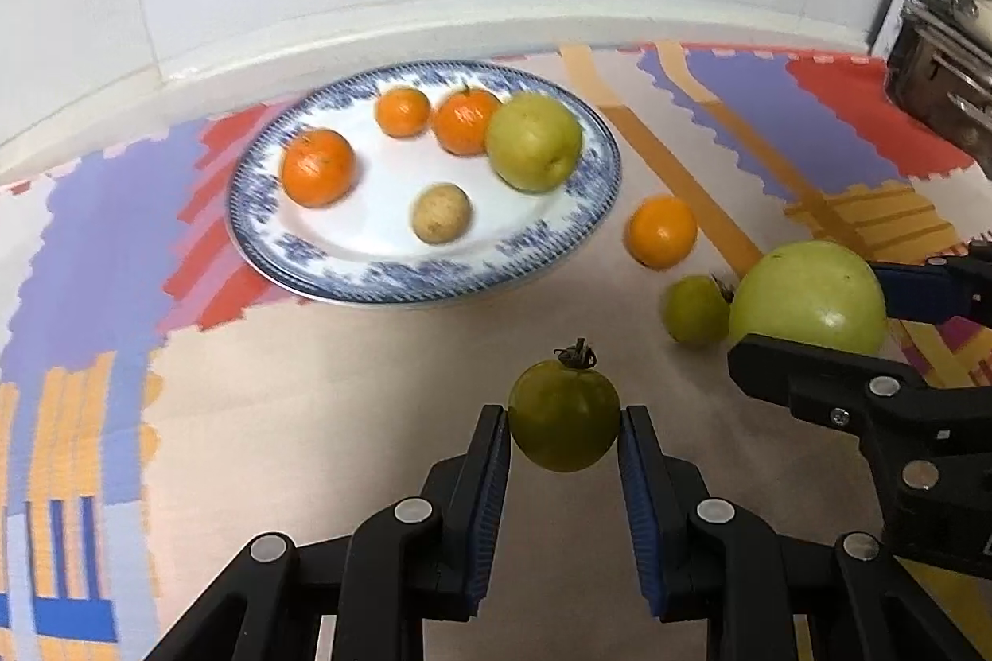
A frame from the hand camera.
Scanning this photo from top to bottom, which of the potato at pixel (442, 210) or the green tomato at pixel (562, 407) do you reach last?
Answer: the green tomato
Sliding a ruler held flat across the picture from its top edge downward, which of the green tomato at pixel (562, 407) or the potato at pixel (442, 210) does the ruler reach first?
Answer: the potato
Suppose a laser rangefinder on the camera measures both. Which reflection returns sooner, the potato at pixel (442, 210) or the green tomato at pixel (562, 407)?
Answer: the green tomato
